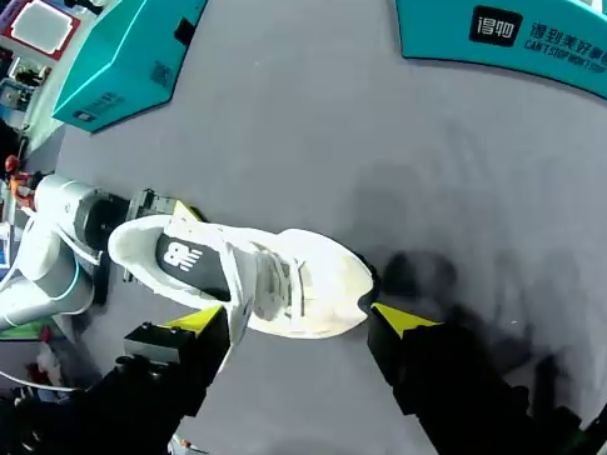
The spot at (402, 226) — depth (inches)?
About 9.9 in

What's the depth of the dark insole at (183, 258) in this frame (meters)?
About 0.295 m

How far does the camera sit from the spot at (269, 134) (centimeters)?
About 31.3 cm

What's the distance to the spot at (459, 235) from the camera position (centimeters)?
About 23.1 cm

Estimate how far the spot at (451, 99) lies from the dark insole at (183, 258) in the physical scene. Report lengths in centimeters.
About 36.2 cm

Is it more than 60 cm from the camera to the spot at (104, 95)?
Nope

